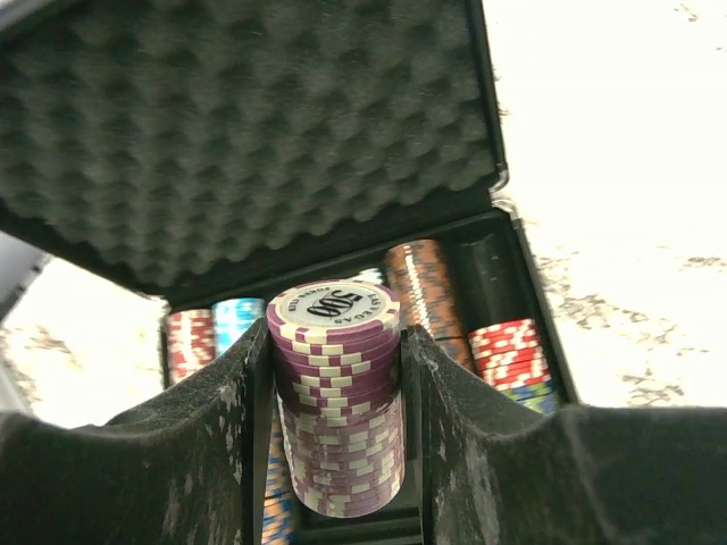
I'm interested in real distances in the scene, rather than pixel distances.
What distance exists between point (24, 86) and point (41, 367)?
0.36m

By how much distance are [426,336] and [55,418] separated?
459 millimetres

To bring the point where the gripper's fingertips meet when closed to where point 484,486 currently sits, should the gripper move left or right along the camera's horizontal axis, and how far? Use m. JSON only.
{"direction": "right", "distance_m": 0.021}

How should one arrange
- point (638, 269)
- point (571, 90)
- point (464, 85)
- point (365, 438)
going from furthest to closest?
1. point (571, 90)
2. point (638, 269)
3. point (464, 85)
4. point (365, 438)

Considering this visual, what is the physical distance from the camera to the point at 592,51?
337 millimetres

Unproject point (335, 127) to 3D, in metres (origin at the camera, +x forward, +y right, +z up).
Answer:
(0.246, -0.017, 0.082)

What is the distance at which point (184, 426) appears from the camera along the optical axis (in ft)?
0.22

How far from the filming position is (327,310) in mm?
130

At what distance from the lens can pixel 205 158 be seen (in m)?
0.25

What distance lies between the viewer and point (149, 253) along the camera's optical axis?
0.33m

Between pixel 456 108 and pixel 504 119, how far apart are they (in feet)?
0.41

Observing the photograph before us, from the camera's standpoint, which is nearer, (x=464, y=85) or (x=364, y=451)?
(x=364, y=451)

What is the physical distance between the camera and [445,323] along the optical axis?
0.28m

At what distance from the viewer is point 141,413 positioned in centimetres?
7.5

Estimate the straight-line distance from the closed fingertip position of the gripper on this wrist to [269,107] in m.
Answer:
0.14

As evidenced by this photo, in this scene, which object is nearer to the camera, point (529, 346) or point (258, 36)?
point (258, 36)

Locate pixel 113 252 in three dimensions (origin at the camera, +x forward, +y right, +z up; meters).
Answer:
(0.324, -0.186, 0.017)

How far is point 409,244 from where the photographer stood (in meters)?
0.30

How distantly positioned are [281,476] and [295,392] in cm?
21.7

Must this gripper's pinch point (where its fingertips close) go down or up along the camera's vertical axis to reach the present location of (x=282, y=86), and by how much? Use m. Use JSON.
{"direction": "up", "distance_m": 0.113}

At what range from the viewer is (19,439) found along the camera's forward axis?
40 mm

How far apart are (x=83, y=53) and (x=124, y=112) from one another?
3.4 cm

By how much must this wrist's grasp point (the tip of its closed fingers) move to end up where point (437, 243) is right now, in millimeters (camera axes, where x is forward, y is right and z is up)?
(156, 54, 41)

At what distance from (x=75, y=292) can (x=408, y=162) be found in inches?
15.23

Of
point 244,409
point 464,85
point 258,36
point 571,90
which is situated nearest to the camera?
point 244,409

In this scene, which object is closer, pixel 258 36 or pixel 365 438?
pixel 365 438

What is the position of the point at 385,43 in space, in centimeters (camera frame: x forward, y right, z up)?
(20.6, 0.9, 10.8)
